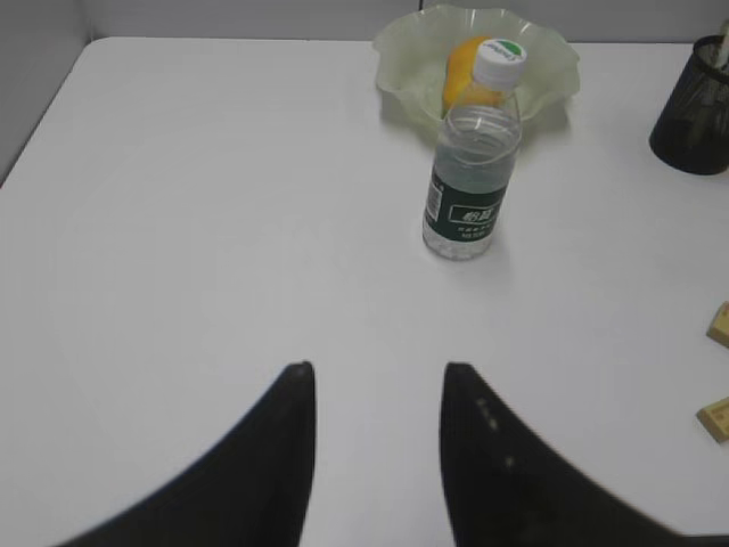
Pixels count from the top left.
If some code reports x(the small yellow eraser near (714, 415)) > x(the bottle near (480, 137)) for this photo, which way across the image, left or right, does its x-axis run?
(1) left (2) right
2
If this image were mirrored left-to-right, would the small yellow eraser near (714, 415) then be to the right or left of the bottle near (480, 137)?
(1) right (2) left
2
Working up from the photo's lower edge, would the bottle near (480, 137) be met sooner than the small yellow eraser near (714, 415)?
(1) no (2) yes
1
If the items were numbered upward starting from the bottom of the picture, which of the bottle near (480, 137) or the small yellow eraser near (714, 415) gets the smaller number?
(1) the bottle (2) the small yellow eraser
2
